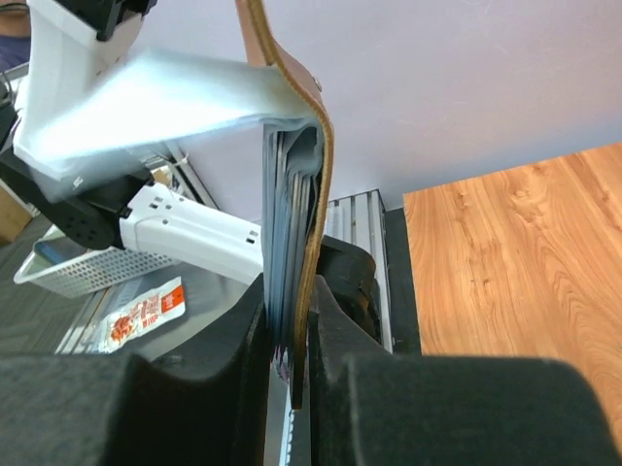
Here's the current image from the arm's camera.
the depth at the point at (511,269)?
The z-distance from the camera to the point at (511,269) is 51.0 centimetres.
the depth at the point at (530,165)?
The z-distance from the camera to the point at (530,165) is 63.5 centimetres.
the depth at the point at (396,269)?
The z-distance from the camera to the point at (396,269) is 59.5 centimetres.
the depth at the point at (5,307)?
The z-distance from the camera to the point at (5,307) is 271.3 centimetres.
